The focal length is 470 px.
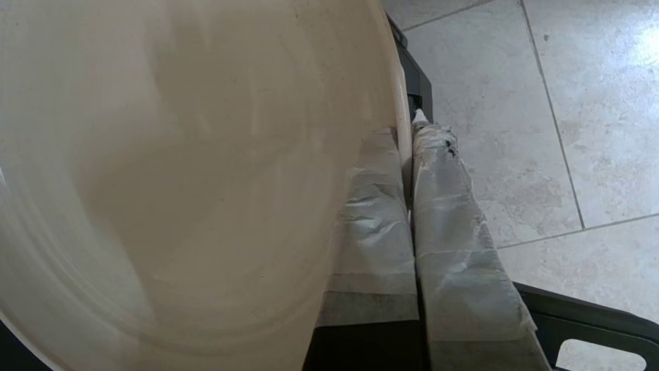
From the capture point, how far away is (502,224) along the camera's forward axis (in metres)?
0.640

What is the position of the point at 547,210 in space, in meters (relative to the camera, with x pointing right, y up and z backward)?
(0.295, -0.034, -0.616)

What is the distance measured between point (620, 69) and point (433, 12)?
24.4 centimetres

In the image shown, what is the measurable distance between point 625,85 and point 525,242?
0.784ft

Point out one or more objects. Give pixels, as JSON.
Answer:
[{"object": "plate", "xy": [131, 147]}]

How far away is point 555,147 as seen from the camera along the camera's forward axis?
23.33 inches

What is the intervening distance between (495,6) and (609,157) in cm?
24.3

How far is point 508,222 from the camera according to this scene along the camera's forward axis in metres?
0.636

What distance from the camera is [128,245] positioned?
20.3 centimetres

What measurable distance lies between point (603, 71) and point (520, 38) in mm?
110

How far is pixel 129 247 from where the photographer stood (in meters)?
0.204

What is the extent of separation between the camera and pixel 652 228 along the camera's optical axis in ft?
1.895

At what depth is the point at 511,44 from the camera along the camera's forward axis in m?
0.580

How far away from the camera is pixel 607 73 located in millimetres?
550

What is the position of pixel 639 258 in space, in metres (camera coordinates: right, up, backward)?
(0.409, -0.096, -0.591)
